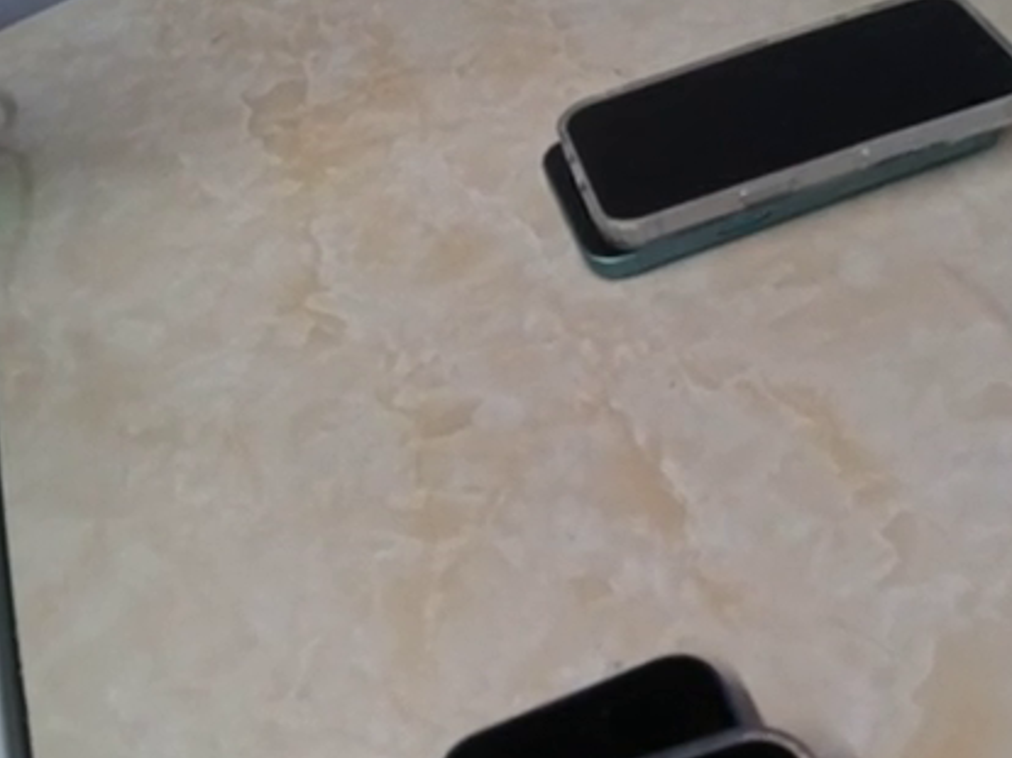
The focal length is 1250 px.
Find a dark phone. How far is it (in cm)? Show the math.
Pixel: (680, 138)
Edges: (584, 171), (992, 35)
Span in pixels = sqrt((992 - 584)**2 + (171 - 35)**2) = 430 px
Real span ~ 14.5 cm
Depth = focal length * real span / span in pixels = 1250 * 14.5 / 430 = 42.2 cm
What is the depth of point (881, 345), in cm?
35.5
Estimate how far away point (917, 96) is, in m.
0.387
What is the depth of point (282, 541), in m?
0.346
